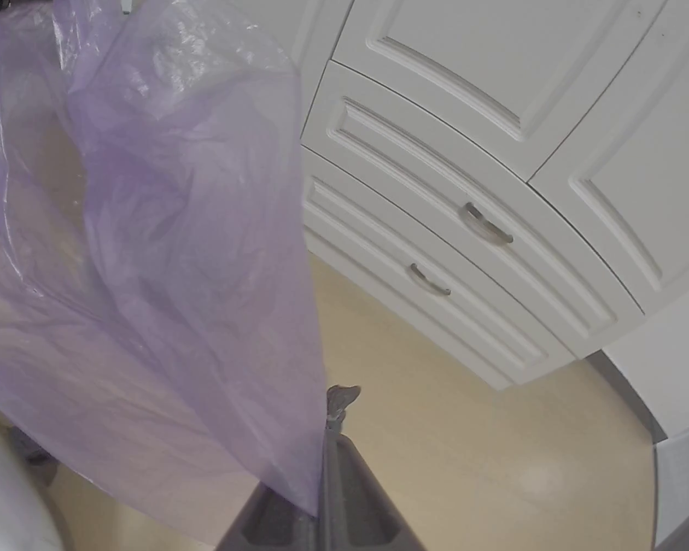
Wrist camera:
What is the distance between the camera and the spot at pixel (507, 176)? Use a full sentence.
The estimated depth of the spot at pixel (507, 176) from the camera is 43.6 centimetres.

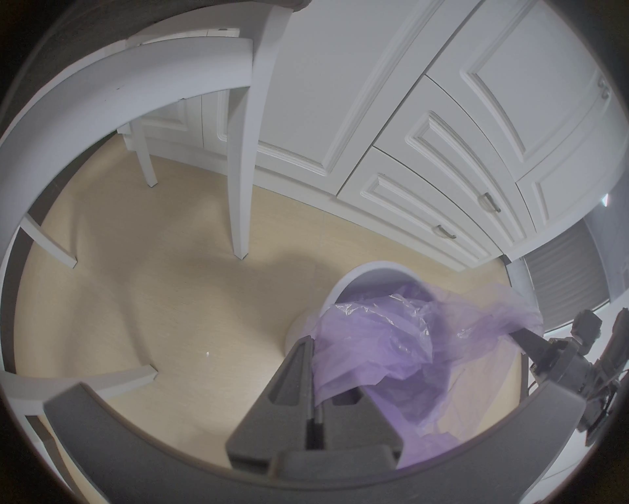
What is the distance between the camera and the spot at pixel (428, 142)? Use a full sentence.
The estimated depth of the spot at pixel (428, 142) from the camera is 28.3 centimetres.

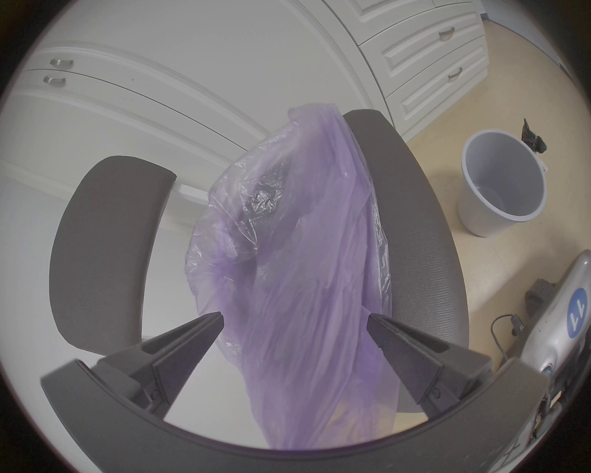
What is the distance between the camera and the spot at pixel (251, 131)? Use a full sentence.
The estimated depth of the spot at pixel (251, 131) from the camera is 34.7 centimetres.

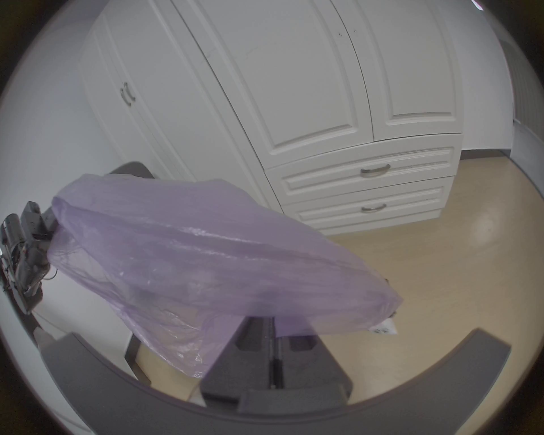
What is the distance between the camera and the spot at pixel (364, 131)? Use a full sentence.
The estimated depth of the spot at pixel (364, 131) from the camera is 37.0 centimetres.

